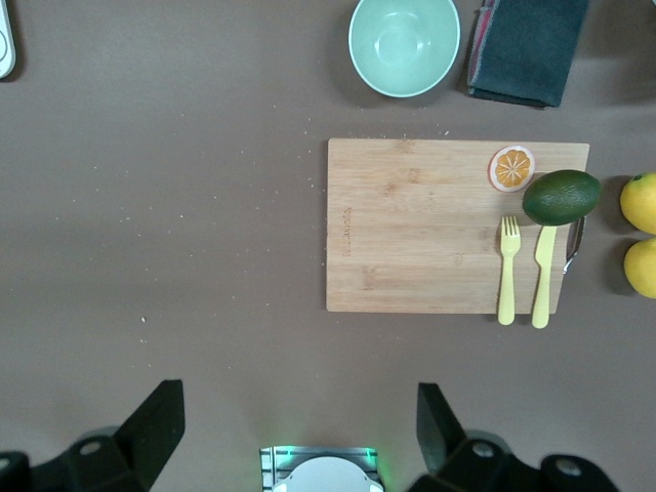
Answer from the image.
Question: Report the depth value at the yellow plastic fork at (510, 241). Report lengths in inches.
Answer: 20.3

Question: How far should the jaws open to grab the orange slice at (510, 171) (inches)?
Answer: 2.2

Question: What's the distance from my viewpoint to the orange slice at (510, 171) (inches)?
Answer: 19.6

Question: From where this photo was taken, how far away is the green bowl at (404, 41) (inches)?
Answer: 18.1

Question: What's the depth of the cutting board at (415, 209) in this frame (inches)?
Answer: 20.4

